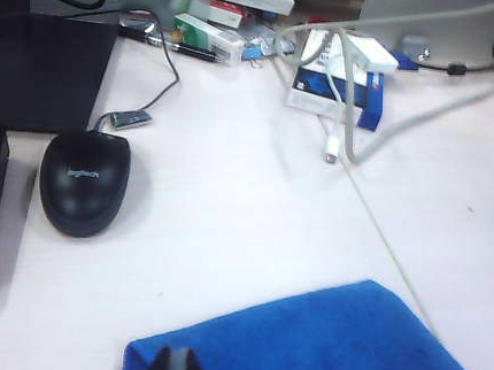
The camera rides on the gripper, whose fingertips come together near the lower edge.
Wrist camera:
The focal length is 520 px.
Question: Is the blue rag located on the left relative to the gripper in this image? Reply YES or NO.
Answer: NO

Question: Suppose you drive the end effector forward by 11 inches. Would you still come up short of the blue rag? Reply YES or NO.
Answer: NO

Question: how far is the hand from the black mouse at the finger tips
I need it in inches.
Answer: Approx. 11.3 inches

